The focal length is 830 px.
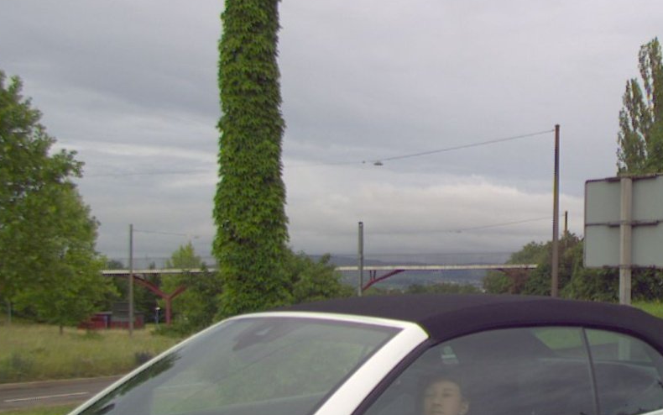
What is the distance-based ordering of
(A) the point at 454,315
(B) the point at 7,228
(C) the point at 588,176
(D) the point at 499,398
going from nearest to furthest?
(A) the point at 454,315 < (D) the point at 499,398 < (C) the point at 588,176 < (B) the point at 7,228

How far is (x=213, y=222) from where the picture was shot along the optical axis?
49.0ft

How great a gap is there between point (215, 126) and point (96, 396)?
12050 millimetres

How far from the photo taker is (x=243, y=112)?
1477 cm

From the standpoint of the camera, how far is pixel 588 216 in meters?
14.3

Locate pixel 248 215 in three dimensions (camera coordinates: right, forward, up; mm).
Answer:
(-1336, 14576, -151)

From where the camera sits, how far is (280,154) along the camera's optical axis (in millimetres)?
15095

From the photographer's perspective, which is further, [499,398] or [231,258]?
[231,258]

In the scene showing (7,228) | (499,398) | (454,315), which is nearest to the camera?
(454,315)

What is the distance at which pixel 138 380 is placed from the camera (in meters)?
3.22

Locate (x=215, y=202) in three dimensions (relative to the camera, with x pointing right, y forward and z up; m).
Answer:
(-1.90, 14.75, 0.04)

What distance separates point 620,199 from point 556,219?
93.5 ft

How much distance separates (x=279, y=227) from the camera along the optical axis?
14.8 meters

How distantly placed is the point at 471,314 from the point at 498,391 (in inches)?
61.0

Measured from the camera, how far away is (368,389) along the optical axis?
12.1 ft

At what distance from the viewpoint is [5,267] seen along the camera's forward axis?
3097 centimetres

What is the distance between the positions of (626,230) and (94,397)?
1167cm

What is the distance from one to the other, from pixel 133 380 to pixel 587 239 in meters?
12.2

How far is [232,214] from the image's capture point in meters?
14.7

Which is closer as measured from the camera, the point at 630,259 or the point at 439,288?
the point at 439,288

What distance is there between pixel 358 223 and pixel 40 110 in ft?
64.7

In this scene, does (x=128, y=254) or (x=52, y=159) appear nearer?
(x=52, y=159)

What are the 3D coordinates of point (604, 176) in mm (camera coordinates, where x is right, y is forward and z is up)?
(4748, 14096, 538)
